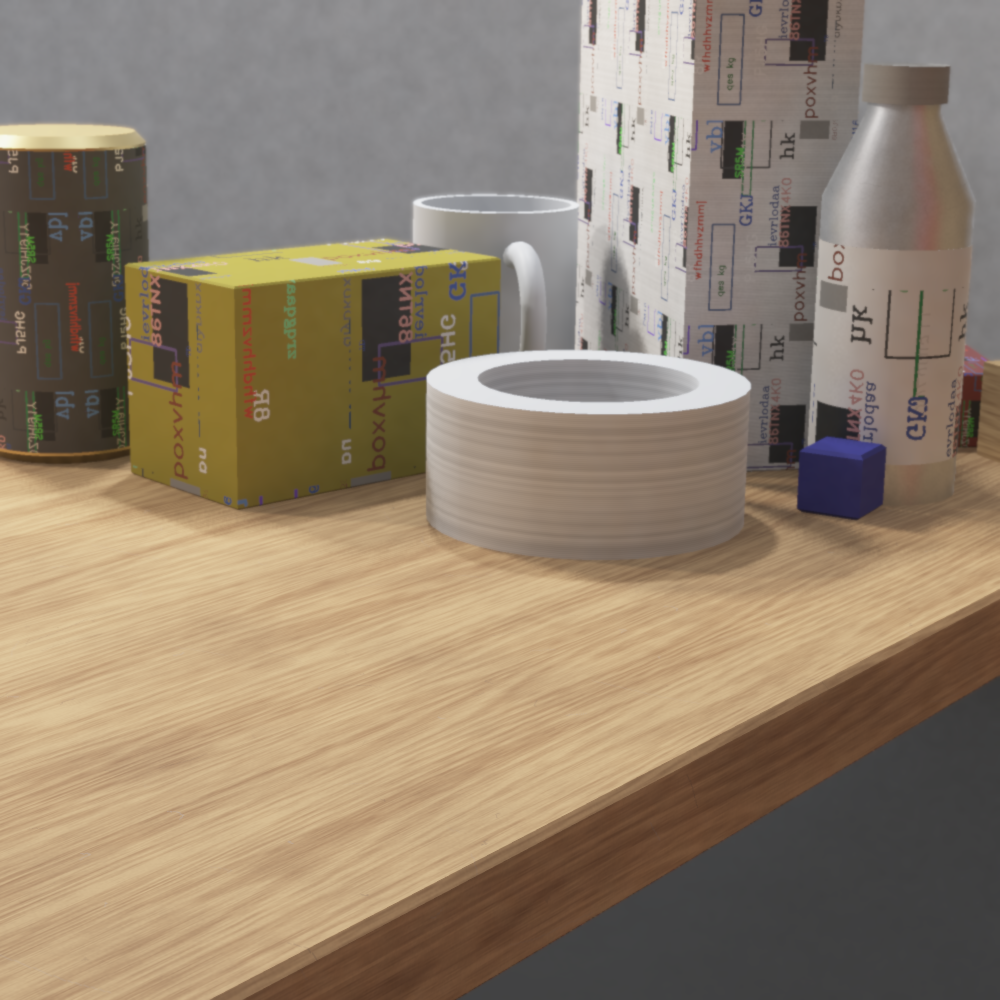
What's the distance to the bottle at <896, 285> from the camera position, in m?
0.70 m
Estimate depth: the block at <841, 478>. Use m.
0.70 m
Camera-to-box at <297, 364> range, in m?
0.71 m
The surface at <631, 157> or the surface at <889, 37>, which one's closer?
the surface at <631, 157>
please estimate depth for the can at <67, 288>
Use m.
0.74 m
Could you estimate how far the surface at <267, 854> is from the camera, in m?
0.43 m
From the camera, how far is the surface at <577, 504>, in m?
0.65 m
